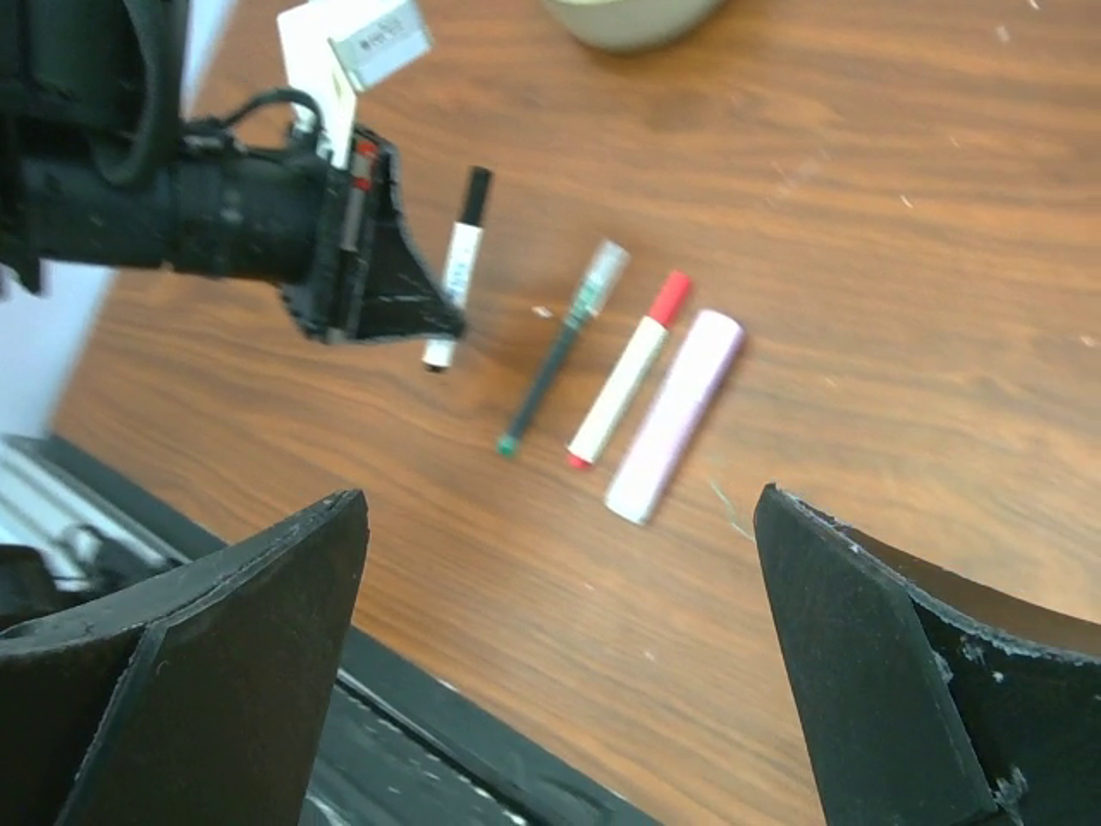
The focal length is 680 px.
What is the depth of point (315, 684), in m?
0.121
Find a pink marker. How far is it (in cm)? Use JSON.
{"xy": [706, 357], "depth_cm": 35.2}
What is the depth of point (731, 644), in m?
0.334
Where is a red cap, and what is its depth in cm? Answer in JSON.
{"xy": [663, 310], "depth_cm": 37.6}
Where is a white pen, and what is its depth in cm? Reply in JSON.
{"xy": [468, 228], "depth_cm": 36.8}
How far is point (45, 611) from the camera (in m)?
0.388
